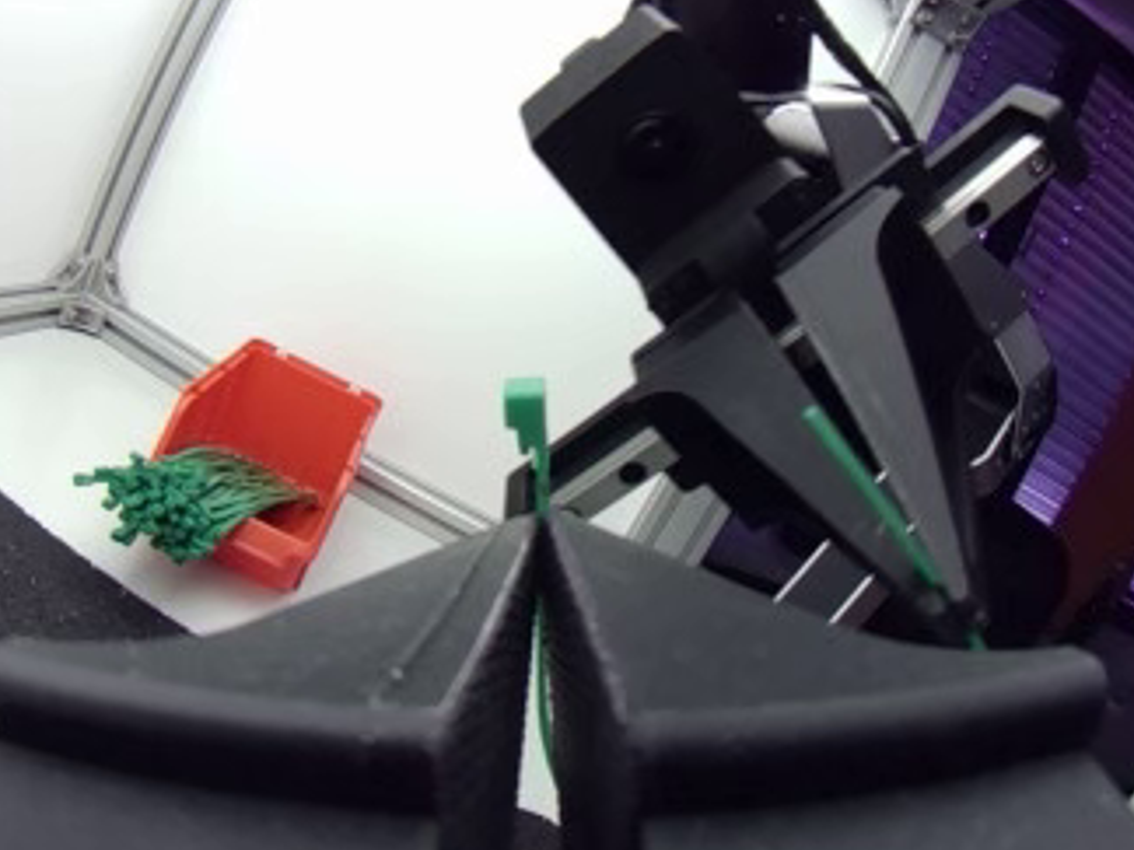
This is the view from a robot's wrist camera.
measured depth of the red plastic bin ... 73.0 cm.
